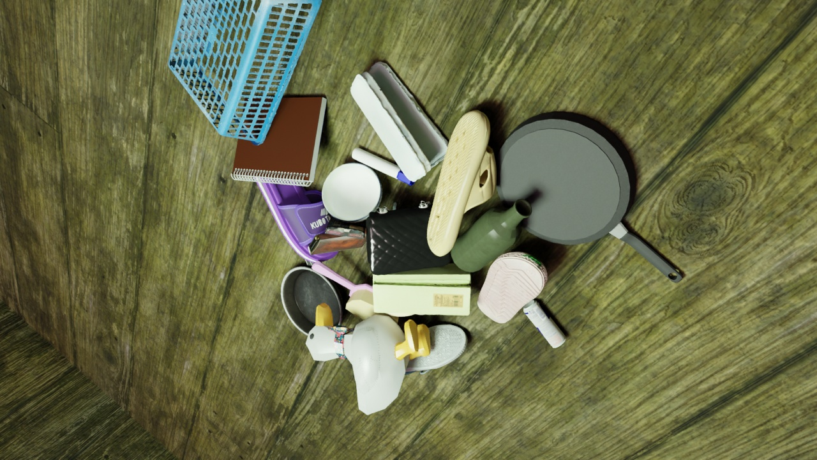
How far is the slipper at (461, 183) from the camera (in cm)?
99.6
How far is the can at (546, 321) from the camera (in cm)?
110.1
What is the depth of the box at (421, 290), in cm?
113.2
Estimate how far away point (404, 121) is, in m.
0.989
